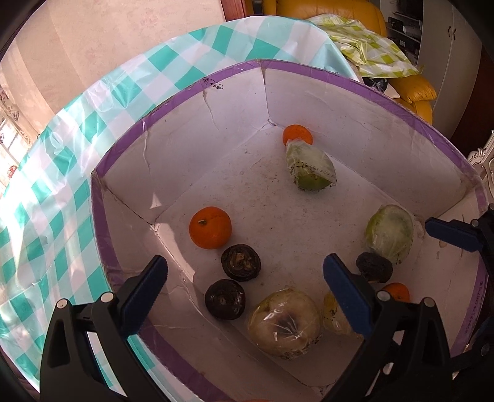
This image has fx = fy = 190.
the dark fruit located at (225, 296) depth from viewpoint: 15.6 centimeters
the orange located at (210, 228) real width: 4.3 centimeters
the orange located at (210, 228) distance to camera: 17.9 centimeters
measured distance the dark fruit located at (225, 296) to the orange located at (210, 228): 6.6 centimeters
